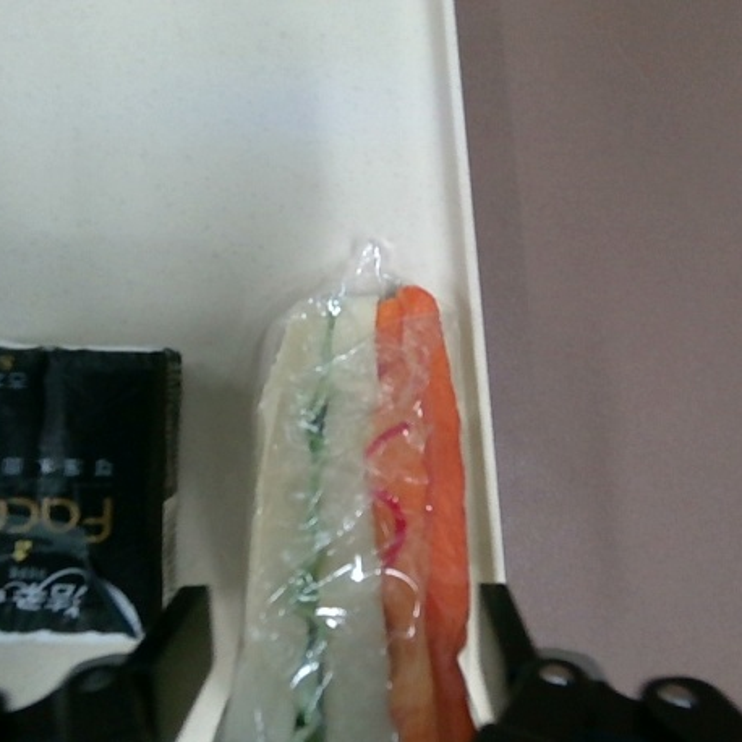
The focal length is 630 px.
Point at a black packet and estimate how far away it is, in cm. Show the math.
Position in the image: (59, 438)
Endpoints: (51, 631), (59, 349)
Apparent span = sqrt((59 - 51)**2 + (631 - 349)**2) = 282 px
Real span ~ 6.8 cm
Distance from the camera = focal length * real span / apparent span = 630 * 6.8 / 282 = 15.2 cm
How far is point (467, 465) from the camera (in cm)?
18.9
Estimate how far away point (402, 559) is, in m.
0.142
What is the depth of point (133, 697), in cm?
10.0
